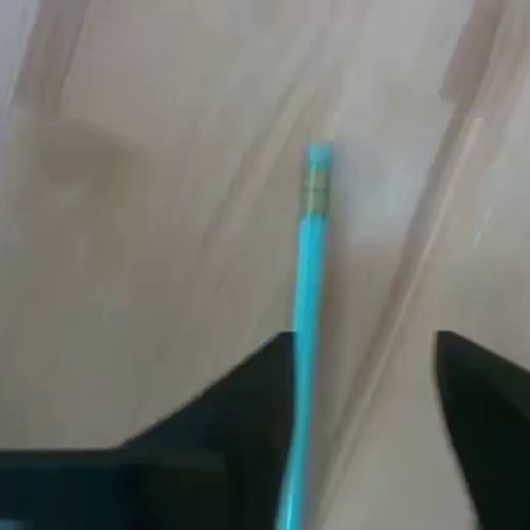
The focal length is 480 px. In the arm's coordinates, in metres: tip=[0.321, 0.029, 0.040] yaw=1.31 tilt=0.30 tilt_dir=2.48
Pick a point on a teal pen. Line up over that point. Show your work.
Teal pen: at (308, 318)
Going straight down, the gripper lands at: (344, 323)
Error right in the image: about -0.011 m
Error up in the image: about 0.002 m
Image right, in the arm's axes = (cos(yaw), sin(yaw)) = (cos(1.31), sin(1.31)) = (0.258, 0.966)
Image up, in the arm's axes = (-sin(yaw), cos(yaw)) = (-0.966, 0.258)
Move = error right * image right + error up * image up = -0.011 * (0.258, 0.966) + 0.002 * (-0.966, 0.258) = (-0.005, -0.010) m
Goal = tip + move = (0.321, 0.029) + (-0.005, -0.010) = (0.316, 0.019) m
Distance to move = sqrt((-0.005)^2 + (-0.010)^2) = 0.011 m
Lined up before the move (within 0.02 m)? 0.011 < 0.02, so yes
